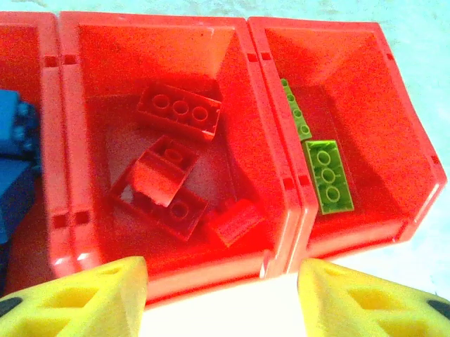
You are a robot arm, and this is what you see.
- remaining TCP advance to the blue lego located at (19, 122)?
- ~9 centimeters
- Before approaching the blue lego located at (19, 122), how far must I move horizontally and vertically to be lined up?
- 12 centimeters to the left, then 3 centimeters up
